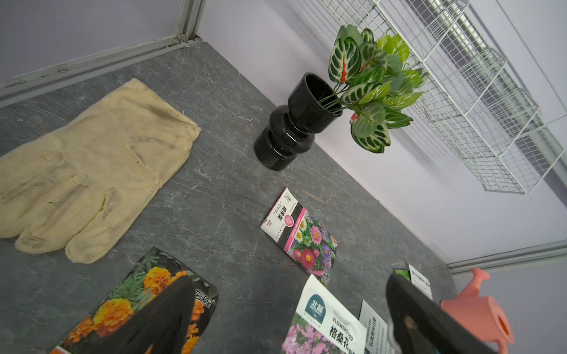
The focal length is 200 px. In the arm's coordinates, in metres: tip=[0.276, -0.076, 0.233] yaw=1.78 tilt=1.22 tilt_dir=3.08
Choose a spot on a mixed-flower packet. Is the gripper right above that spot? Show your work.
Mixed-flower packet: at (306, 240)
Spot straight below the gripper: (174, 318)
Offset right in the picture ≈ 0.207 m
Offset up in the picture ≈ 0.134 m
Picture right, in the arm's axes = (cos(yaw), sin(yaw)) = (cos(1.78), sin(1.78)) = (-0.208, 0.978)
Picture up, in the arm's axes = (-sin(yaw), cos(yaw)) = (-0.978, -0.208)
Move = offset right * picture right + offset up * picture up = 0.207 * (-0.208, 0.978) + 0.134 * (-0.978, -0.208) = (-0.174, 0.175) m
Target = tip + move = (0.276, -0.076) + (-0.174, 0.175) = (0.102, 0.099) m
Length of the move = sqrt((-0.174)^2 + 0.175^2) = 0.247 m
Lined up (within 0.02 m)? 0.247 >= 0.02, so no
